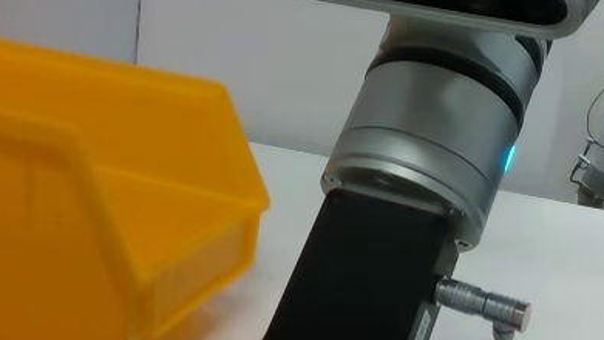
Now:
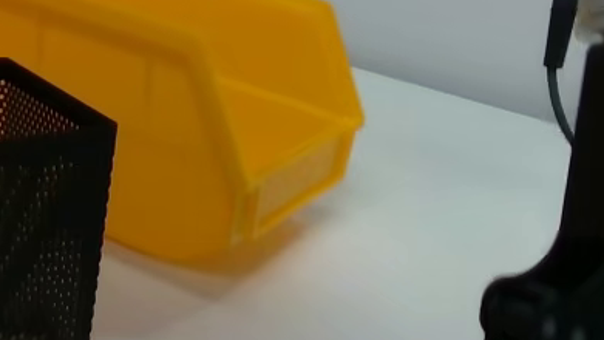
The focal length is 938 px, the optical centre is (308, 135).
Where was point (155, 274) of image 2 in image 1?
out of view
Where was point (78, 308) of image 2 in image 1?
out of view
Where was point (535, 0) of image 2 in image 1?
hidden
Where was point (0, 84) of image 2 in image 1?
out of view
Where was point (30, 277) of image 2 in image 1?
out of view
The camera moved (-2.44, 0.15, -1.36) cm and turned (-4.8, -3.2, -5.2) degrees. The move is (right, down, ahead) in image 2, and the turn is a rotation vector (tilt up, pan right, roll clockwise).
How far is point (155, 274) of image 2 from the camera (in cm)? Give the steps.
Match in image 1: out of view, so can't triangulate
Depth by eye ≈ 44.3 cm
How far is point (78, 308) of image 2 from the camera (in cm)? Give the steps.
Match in image 1: out of view, so can't triangulate
Depth by eye ≈ 32.5 cm
